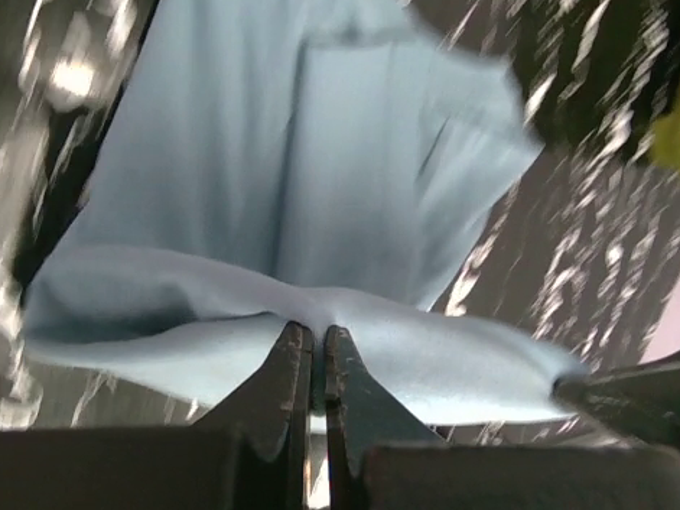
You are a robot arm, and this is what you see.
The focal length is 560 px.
Need depth of the spot at pixel (286, 182) from the camera. Reply in plain English. 0.323 m.
From where the camera stands, is the spot at pixel (511, 301) or the spot at pixel (163, 61) closer? Reply in plain English. Going with the spot at pixel (163, 61).
What distance separates the spot at pixel (171, 174) from the camera? Reply in plain English. 0.285 m.
How far away from the viewer does the spot at pixel (28, 256) sit? Reply in plain English. Somewhere near 0.265 m.
